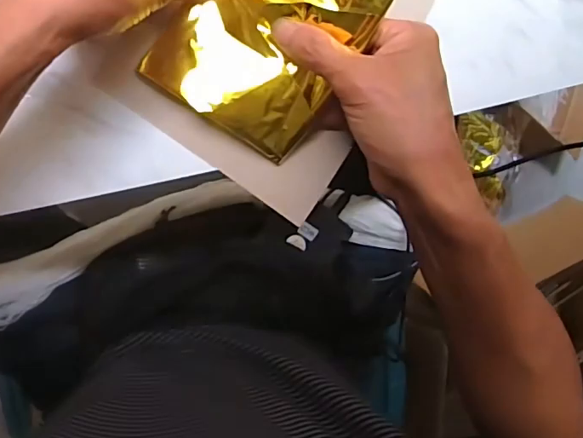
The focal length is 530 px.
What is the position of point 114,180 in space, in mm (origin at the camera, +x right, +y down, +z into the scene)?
(-111, -24, 315)

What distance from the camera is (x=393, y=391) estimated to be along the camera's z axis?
2.366 ft

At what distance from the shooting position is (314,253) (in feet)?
1.678

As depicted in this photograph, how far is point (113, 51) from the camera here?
0.304 meters

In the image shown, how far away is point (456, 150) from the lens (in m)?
0.276

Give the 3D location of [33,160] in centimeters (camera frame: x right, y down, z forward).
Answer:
(-16.1, -3.6, 30.0)

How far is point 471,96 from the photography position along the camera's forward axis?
0.365 meters

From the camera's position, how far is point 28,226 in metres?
0.506

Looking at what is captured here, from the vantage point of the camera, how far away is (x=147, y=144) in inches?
12.43

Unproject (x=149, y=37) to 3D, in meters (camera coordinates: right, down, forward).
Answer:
(-0.087, -0.115, 0.310)

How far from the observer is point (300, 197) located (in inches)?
13.62

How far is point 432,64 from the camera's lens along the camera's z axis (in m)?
0.275
